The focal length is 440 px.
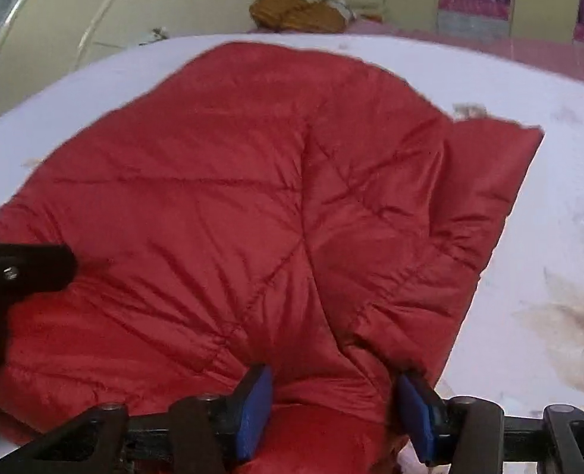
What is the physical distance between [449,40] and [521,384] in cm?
178.4

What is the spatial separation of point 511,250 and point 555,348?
7.4 cm

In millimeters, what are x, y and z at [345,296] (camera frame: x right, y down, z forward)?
(16, 18, 129)

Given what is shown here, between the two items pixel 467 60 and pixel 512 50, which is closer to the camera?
pixel 467 60

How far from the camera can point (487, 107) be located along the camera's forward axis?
1.291ft

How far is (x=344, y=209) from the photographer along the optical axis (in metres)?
0.164

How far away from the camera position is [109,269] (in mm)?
143

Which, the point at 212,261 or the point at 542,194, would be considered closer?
the point at 212,261

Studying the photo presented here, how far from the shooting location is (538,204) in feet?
0.880

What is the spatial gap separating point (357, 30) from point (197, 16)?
2.286 ft

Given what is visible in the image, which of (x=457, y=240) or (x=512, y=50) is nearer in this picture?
(x=457, y=240)

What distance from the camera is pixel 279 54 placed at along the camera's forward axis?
10.30 inches

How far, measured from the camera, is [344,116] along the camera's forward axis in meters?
0.202

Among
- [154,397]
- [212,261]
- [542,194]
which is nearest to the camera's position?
[154,397]

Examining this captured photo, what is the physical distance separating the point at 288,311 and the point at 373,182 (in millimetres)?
67

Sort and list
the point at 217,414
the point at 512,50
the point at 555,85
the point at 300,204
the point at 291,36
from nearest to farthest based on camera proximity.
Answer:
the point at 217,414 < the point at 300,204 < the point at 555,85 < the point at 291,36 < the point at 512,50

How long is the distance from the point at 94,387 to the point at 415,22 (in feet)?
8.111

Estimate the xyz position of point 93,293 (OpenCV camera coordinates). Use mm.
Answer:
(-67, 18, 138)

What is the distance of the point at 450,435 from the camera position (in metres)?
0.083

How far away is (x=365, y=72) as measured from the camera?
0.209 meters

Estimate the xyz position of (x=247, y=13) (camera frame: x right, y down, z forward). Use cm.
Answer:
(-18.2, -84.2, 151.7)

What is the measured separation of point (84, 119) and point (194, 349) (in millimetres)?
392

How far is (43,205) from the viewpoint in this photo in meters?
0.171
